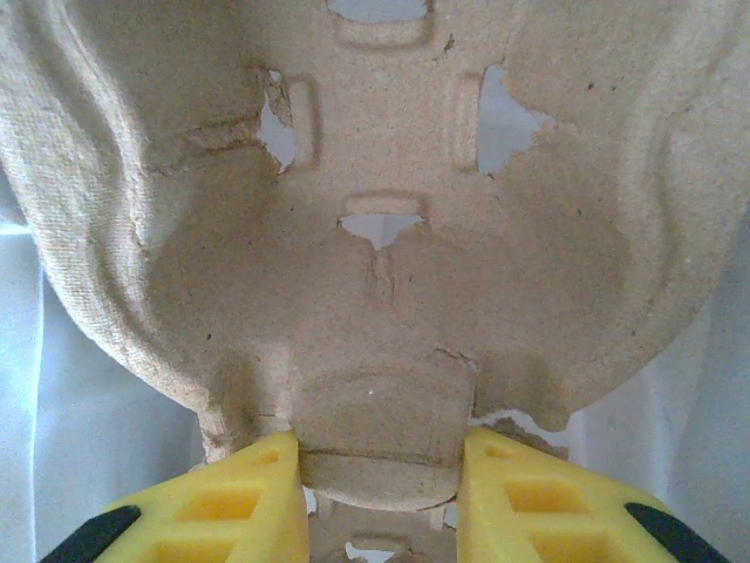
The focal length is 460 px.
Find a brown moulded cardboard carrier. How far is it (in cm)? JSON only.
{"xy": [204, 258], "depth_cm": 8.7}
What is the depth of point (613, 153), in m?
0.07
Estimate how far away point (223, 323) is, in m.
0.09
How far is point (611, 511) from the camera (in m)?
0.06
